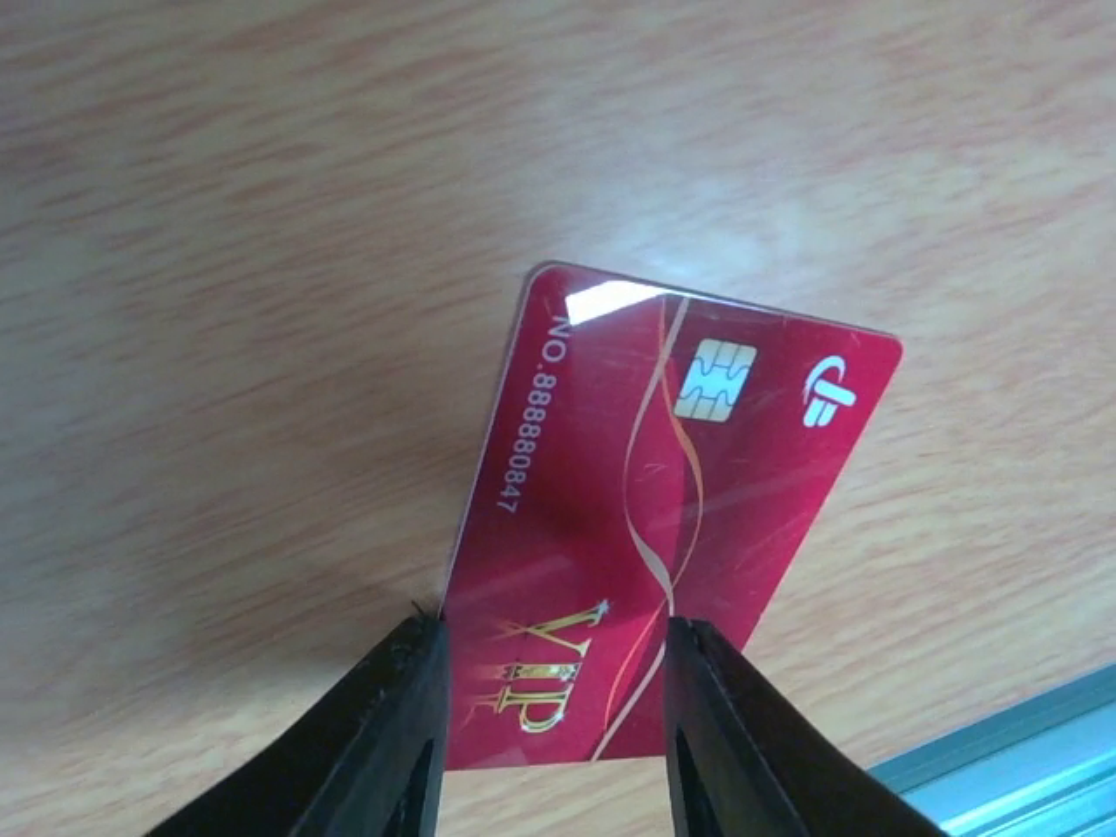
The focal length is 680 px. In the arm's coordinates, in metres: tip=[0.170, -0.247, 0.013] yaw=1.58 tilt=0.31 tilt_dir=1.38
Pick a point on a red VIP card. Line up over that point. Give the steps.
Red VIP card: at (675, 428)
Going straight down, the gripper lands at: (545, 625)
Offset right in the image ~ 0.017 m
Offset up in the image ~ 0.031 m
Image right, in the arm's axes = (cos(yaw), sin(yaw)) = (cos(1.58), sin(1.58)) = (-0.009, 1.000)
Image up, in the arm's axes = (-sin(yaw), cos(yaw)) = (-1.000, -0.009)
Move = offset right * image right + offset up * image up = 0.017 * (-0.009, 1.000) + 0.031 * (-1.000, -0.009) = (-0.031, 0.017) m
New position = tip + move = (0.170, -0.247) + (-0.031, 0.017) = (0.139, -0.230) m
Length of the move = sqrt((-0.031)**2 + 0.017**2) = 0.035 m
Already lined up (within 0.02 m)? 0.035 >= 0.02, so no
